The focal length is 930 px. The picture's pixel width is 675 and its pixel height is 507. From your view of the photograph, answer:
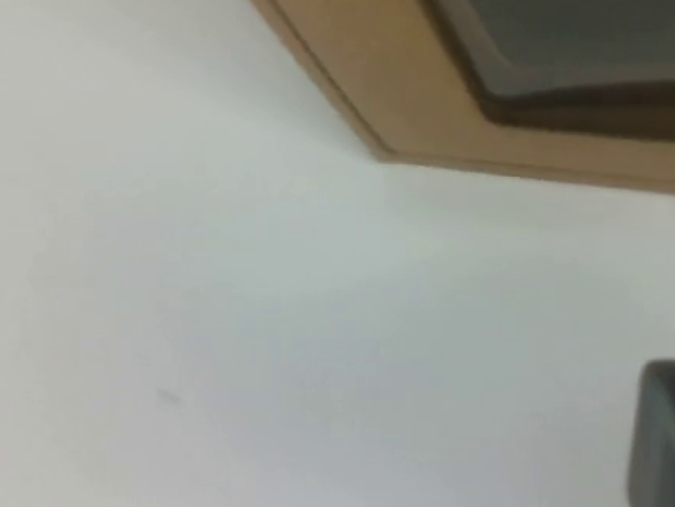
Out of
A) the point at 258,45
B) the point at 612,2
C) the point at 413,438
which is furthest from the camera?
the point at 258,45

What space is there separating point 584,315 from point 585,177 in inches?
1.77

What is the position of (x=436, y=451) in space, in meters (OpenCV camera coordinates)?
(0.031, 0.062, 0.294)

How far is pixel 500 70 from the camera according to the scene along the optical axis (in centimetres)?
25.9

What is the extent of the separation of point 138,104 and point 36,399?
0.469 ft

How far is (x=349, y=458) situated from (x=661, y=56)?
157 millimetres

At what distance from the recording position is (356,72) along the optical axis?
277 mm

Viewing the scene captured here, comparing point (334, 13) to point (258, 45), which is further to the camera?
point (258, 45)

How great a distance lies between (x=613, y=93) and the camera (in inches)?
9.85

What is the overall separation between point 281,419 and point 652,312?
125 mm

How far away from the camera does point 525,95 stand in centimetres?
26.8

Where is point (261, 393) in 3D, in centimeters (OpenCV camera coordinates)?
(-2.6, 4.8, 32.4)

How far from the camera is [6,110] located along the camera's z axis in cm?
46.1

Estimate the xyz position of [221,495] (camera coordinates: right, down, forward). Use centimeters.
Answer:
(-3.9, 8.1, 31.3)

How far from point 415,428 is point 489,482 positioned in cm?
3.2

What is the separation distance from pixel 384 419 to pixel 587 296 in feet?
0.252

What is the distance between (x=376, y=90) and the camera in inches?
11.24

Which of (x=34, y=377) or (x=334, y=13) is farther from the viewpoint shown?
(x=34, y=377)

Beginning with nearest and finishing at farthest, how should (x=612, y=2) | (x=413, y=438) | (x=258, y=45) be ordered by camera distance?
(x=612, y=2) < (x=413, y=438) < (x=258, y=45)

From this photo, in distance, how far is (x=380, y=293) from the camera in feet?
1.093

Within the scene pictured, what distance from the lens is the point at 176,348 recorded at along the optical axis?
348 mm

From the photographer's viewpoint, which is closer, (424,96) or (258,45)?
(424,96)

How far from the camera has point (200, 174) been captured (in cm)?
39.2
